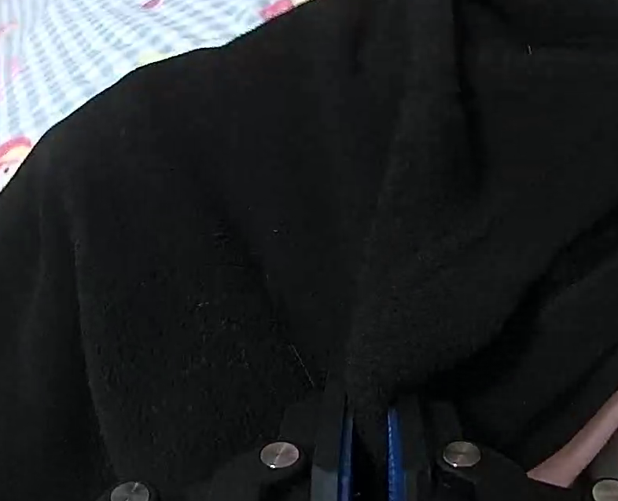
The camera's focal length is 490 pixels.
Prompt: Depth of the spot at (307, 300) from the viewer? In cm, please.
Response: 13 cm.

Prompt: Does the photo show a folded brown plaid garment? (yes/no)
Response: No.

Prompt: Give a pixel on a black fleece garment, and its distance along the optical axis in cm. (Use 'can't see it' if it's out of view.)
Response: (299, 202), 14 cm

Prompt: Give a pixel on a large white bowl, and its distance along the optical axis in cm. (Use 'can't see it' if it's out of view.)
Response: can't see it

